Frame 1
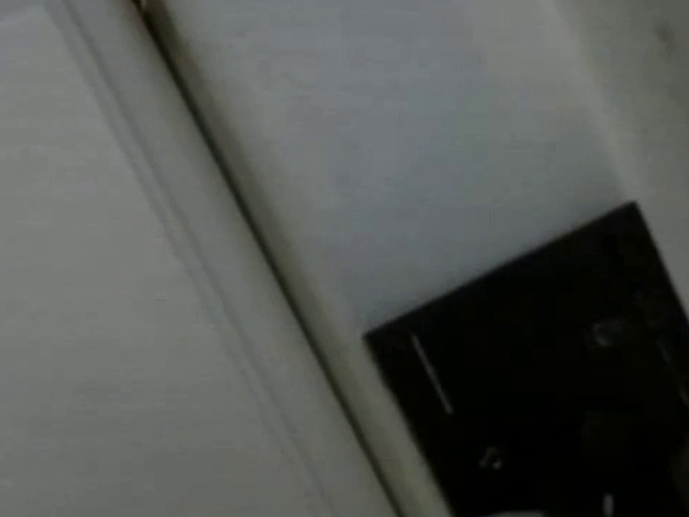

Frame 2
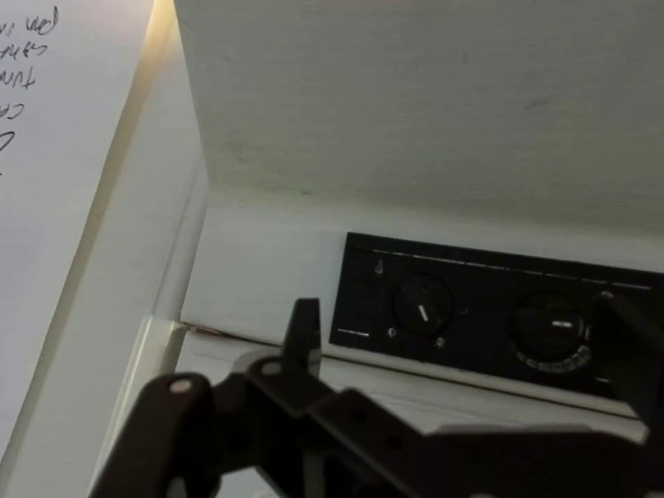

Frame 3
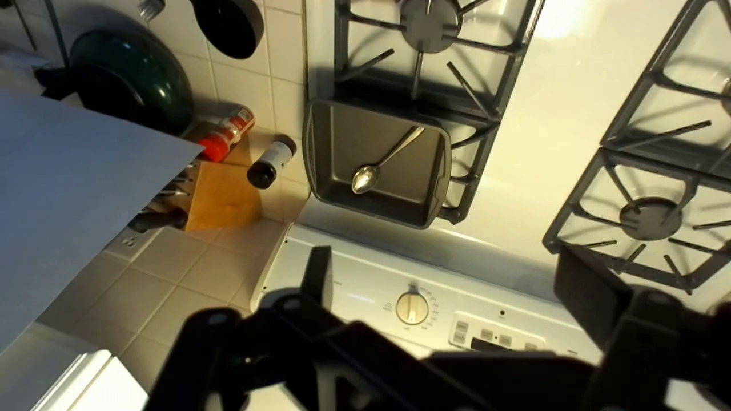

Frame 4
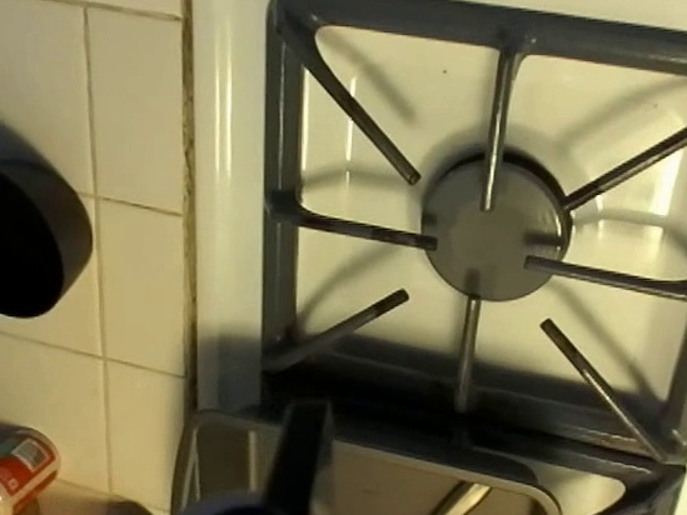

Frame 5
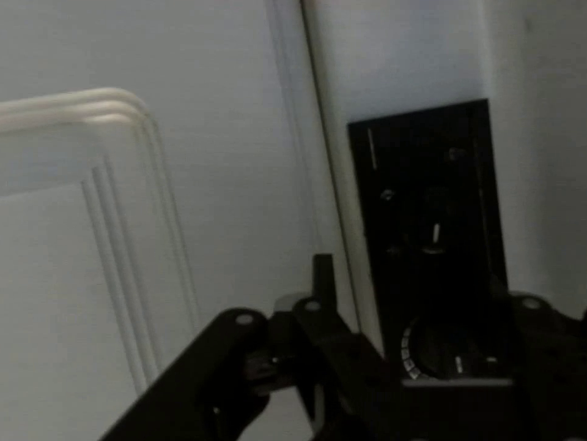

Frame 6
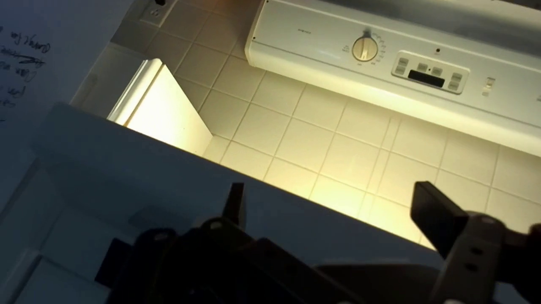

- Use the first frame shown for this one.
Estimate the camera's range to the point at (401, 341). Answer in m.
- The camera is 0.167 meters from the point at (401, 341).
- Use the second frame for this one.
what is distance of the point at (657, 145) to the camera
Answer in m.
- That's 0.154 meters.
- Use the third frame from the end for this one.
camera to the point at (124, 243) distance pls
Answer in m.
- The camera is 0.581 meters from the point at (124, 243).
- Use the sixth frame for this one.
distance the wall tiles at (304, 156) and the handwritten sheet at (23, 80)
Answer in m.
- About 0.558 meters, straight-line.
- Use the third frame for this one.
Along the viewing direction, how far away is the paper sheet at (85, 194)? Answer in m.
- Its depth is about 0.509 meters.
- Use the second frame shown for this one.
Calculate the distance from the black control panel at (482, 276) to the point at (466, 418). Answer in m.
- Estimated: 0.059 meters.
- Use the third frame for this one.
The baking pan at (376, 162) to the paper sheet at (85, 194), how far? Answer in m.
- approx 0.425 meters
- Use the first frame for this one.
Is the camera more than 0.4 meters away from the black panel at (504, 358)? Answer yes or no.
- no
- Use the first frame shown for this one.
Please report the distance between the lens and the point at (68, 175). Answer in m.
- The depth is 0.171 meters.
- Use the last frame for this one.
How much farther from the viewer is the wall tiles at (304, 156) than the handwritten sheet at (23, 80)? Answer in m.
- Roughly 0.336 meters farther from the camera.
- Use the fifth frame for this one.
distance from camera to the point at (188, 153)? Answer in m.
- It's about 0.160 meters away.
